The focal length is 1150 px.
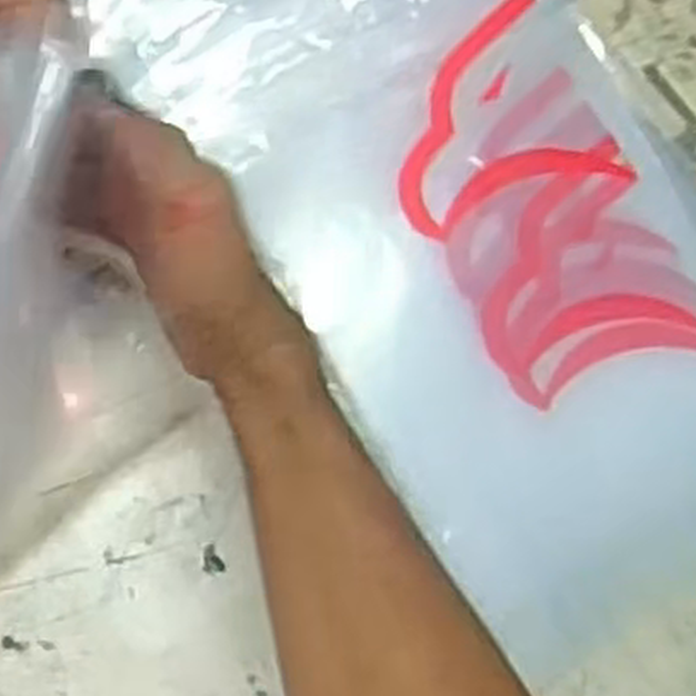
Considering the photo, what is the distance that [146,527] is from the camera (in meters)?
0.533

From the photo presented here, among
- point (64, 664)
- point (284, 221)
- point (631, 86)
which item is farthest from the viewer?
point (631, 86)

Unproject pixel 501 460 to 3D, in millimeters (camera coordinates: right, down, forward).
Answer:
(72, 55, 573)

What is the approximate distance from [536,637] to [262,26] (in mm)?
319

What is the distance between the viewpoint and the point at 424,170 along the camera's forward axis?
0.587m

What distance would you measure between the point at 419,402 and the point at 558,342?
0.244 ft

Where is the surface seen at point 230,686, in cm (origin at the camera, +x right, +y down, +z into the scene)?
(-5.5, 15.7, 52.5)

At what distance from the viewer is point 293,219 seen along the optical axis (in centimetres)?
57.0

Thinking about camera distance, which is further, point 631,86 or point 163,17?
point 631,86

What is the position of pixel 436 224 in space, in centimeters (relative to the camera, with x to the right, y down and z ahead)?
(4.1, -5.9, 58.3)

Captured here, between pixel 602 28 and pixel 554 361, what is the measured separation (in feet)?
0.603

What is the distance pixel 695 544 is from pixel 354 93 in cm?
27.6

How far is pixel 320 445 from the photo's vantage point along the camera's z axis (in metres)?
0.406

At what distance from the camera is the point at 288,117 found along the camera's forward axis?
0.568 meters

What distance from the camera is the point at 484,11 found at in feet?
1.922

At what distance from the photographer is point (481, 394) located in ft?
1.881

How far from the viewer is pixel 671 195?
620 millimetres

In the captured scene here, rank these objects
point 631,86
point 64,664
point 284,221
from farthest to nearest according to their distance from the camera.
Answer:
point 631,86
point 284,221
point 64,664

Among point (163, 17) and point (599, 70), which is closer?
point (163, 17)

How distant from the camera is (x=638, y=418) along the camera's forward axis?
0.594 meters

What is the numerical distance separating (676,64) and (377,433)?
25.7 centimetres
